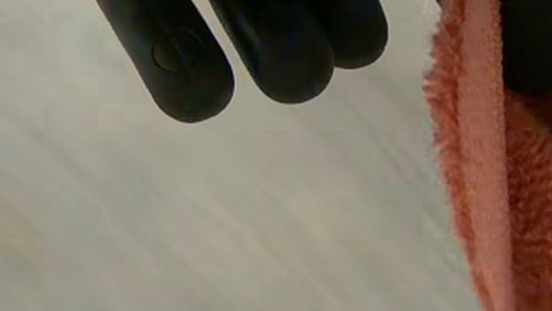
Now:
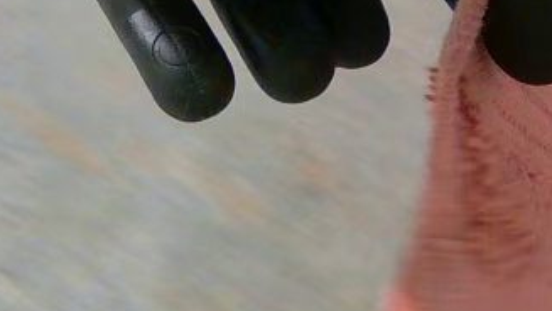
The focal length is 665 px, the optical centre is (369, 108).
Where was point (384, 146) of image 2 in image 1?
[106, 234]
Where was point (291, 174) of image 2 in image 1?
out of view
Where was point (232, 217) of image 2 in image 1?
out of view
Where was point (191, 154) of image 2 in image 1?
out of view
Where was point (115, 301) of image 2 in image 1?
out of view
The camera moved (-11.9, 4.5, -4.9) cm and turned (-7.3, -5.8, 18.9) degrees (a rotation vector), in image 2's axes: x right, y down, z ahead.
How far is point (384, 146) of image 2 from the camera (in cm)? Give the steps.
Match in image 1: (106, 234)
Lens distortion: small
With the camera's turn undone = (106, 234) rotated by (7.3, 5.8, -18.9) degrees = (223, 210)
Shift in x = 223 - 384 = -161 px
Pixels from centre = 223 - 369 = -146 px
Depth = (focal length * move right - pixels from centre * move ahead) / shift = (665 * (-11.9) - (-146) * (-4.9)) / (-161) = (-7913.5 - 715.4) / (-161) = -8628.9 / (-161) = 53.6 cm
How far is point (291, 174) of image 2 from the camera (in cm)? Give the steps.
Match in image 1: out of view, so can't triangulate
Estimated depth ≈ 53.1 cm
